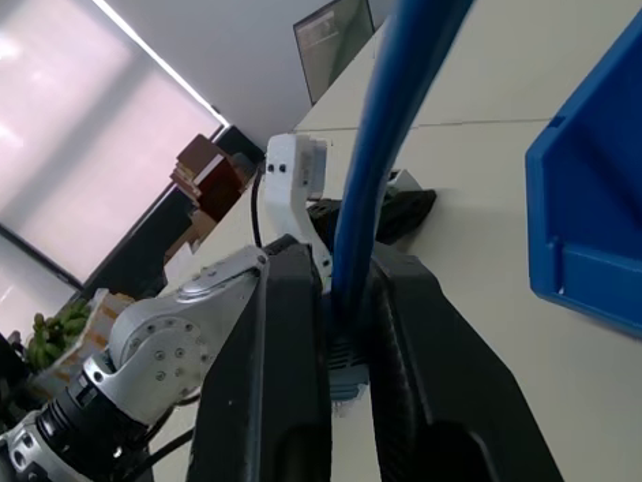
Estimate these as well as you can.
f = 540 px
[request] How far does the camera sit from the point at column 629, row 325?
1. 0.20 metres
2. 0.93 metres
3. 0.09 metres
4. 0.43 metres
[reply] 1. 0.20 metres
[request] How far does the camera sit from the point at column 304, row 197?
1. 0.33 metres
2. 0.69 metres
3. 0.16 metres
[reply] 1. 0.33 metres
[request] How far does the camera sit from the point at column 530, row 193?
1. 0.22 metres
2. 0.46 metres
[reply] 1. 0.22 metres
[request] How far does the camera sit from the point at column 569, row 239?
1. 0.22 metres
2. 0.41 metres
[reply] 1. 0.22 metres
